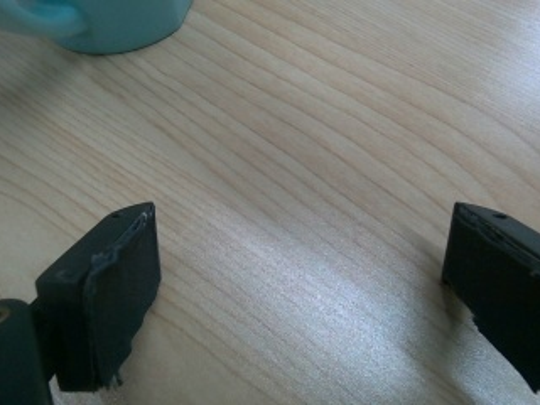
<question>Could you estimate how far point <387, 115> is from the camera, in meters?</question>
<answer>0.131</answer>
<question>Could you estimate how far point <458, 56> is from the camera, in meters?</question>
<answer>0.146</answer>
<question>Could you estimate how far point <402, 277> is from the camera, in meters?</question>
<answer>0.103</answer>
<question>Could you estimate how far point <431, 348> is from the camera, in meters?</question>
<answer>0.094</answer>
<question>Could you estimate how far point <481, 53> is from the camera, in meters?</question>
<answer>0.146</answer>
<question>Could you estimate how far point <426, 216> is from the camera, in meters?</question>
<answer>0.112</answer>
